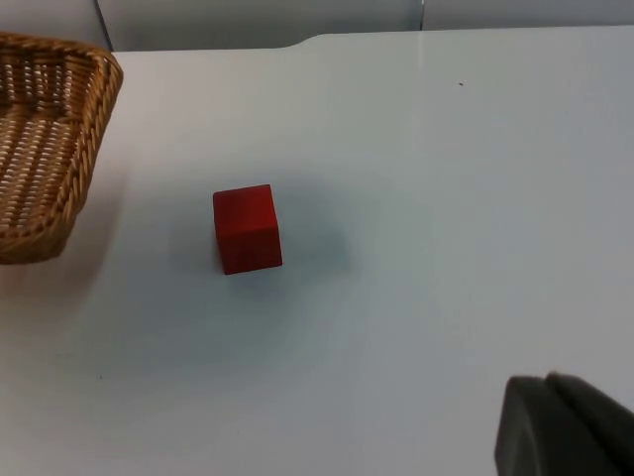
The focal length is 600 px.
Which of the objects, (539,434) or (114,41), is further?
(114,41)

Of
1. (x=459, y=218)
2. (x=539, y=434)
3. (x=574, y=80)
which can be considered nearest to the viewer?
(x=539, y=434)

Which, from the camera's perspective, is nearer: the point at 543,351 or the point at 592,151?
the point at 543,351

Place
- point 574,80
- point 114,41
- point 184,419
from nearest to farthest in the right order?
point 184,419 < point 574,80 < point 114,41

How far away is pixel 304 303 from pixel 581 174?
0.293m

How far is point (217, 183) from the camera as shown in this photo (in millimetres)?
575

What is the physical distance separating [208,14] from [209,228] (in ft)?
1.193

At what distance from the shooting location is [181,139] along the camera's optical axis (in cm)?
62.3

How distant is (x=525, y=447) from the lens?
105 millimetres

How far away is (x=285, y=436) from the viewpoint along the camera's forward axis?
0.404 m

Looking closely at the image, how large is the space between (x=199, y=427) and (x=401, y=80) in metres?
0.446

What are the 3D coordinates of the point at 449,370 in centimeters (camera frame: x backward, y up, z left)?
(-43.2, -8.2, -9.5)

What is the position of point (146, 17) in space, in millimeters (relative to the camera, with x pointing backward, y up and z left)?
(-771, 301, 215)

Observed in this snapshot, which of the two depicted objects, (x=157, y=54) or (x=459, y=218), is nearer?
(x=459, y=218)

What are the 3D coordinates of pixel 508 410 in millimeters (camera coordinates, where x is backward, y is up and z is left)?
(-116, -30, -37)

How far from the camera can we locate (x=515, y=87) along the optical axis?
26.00 inches

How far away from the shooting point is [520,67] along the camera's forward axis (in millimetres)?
685

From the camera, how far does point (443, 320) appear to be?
0.461m

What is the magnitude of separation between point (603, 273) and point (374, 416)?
0.225 meters

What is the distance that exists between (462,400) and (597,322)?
126 mm

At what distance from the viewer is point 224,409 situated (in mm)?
419

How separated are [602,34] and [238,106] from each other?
0.443 meters

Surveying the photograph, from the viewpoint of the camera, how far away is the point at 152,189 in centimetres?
57.3
